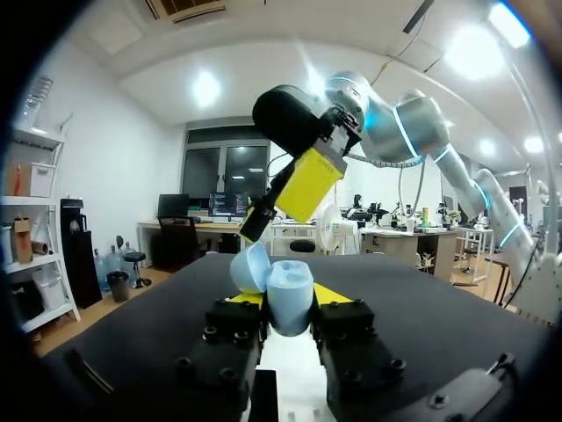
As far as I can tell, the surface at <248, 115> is 8.9 ft from the camera.
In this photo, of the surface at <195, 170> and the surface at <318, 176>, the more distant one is the surface at <195, 170>.
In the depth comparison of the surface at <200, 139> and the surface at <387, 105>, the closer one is the surface at <387, 105>.
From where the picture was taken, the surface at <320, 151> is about 0.3 ft away.
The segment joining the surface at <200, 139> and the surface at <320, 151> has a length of 11.2 ft.
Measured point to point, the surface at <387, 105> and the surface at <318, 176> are 0.8 ft apart.
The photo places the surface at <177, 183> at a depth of 9.2 ft.
